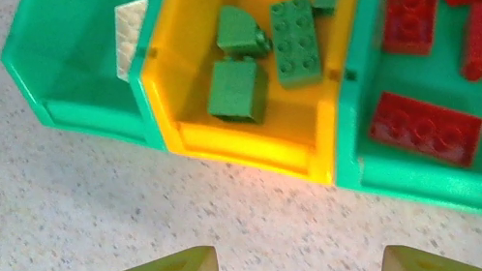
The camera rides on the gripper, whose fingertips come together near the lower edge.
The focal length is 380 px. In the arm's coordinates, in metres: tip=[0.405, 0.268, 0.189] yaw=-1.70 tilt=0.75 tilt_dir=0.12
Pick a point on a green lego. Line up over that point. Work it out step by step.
Green lego: pixel (297, 57)
Spot straight below the gripper: (358, 240)
Offset right in the image ≈ -0.033 m
Offset up in the image ≈ 0.126 m
Image right, in the arm's axes = (cos(yaw), sin(yaw)) = (cos(-1.70), sin(-1.70)) = (-0.129, -0.992)
Image up, in the arm's axes = (-sin(yaw), cos(yaw)) = (0.992, -0.129)
Move = offset right · image right + offset up · image up = -0.033 · (-0.129, -0.992) + 0.126 · (0.992, -0.129) = (0.129, 0.016) m
Target = tip + move = (0.405, 0.268) + (0.129, 0.016) = (0.534, 0.284) m
Length of the move = √(0.129² + 0.016²) = 0.130 m
Lined up before the move (within 0.02 m)? 0.130 ≥ 0.02, so no
